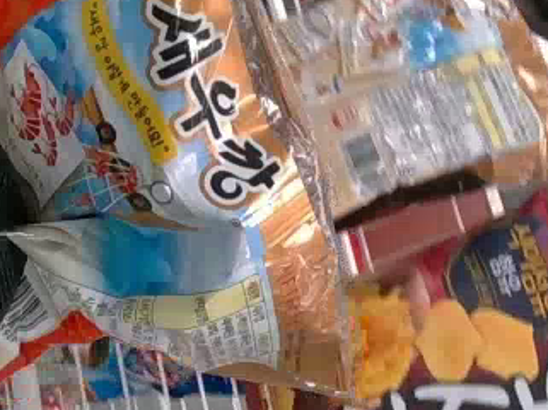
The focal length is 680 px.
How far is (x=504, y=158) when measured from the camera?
1.216ft

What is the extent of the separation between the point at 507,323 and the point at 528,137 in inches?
4.02

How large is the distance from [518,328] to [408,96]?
0.14 metres

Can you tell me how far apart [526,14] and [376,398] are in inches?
51.94

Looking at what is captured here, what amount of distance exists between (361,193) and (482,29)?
0.385 ft

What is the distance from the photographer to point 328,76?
1.312ft

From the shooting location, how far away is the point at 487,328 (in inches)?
13.71

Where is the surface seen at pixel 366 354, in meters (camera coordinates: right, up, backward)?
(0.049, -0.080, -0.357)

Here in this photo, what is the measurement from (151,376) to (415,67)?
0.922 ft

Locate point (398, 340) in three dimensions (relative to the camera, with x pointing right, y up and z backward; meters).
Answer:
(0.066, -0.072, -0.356)

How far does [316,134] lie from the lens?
0.39 metres

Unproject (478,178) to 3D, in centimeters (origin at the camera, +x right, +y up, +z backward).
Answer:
(11.4, 1.4, -37.8)

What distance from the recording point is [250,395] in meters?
0.39

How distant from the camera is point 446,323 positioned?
0.35 m

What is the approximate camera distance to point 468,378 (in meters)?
0.34

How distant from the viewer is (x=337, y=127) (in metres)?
0.39

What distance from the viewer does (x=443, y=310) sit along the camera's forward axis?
1.169 ft

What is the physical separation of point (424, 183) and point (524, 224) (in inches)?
2.25
